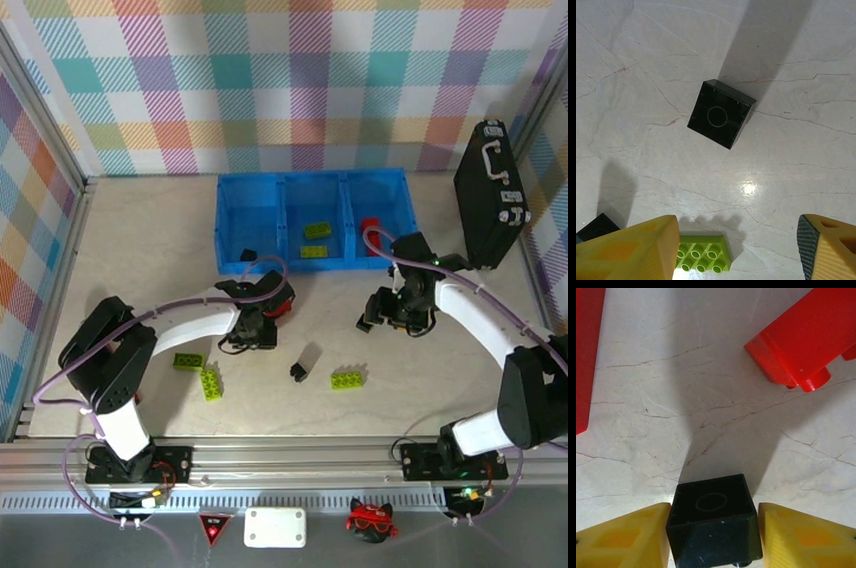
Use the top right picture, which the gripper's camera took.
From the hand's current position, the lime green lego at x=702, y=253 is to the left.
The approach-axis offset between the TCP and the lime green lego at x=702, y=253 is 68 mm.
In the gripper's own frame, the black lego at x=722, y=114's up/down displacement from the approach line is 25 mm up.
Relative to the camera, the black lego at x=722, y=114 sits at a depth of 139 mm.
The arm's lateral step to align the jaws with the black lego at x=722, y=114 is 10 mm left.
